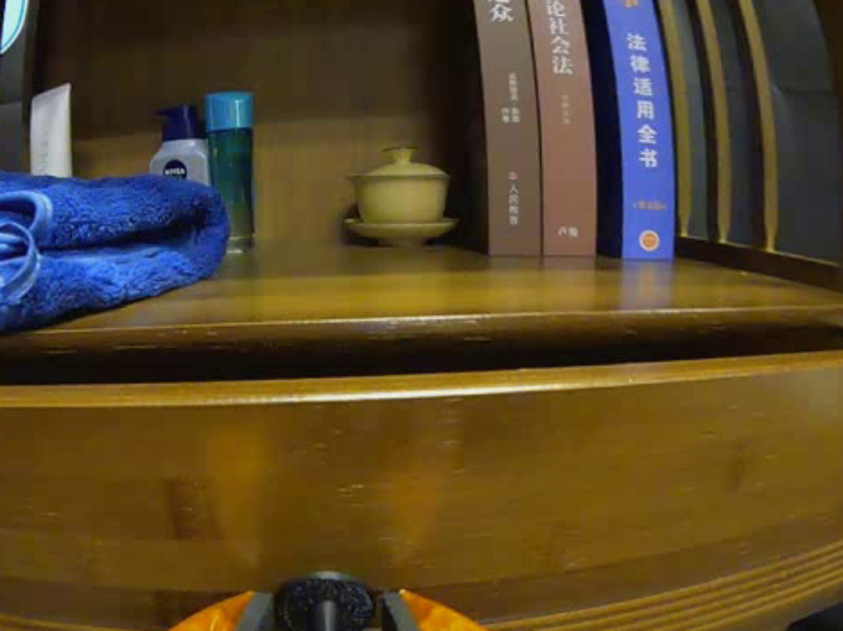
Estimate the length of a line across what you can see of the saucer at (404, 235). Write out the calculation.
Real size ≈ 6.6 cm
Edge pixels: (354, 231), (441, 233)
Apparent size = √((441 − 354)² + (233 − 231)²) = 87 px
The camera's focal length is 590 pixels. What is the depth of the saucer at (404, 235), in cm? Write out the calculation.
Distance = focal length × real size / apparent size = 590 × 6.6 / 87 = 44.8 cm
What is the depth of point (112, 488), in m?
0.14
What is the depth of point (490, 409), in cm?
13.8
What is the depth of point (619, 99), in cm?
31.1
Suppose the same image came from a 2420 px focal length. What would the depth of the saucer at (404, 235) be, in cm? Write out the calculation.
Distance = focal length × real size / apparent size = 2420 × 6.6 / 87 = 183.6 cm
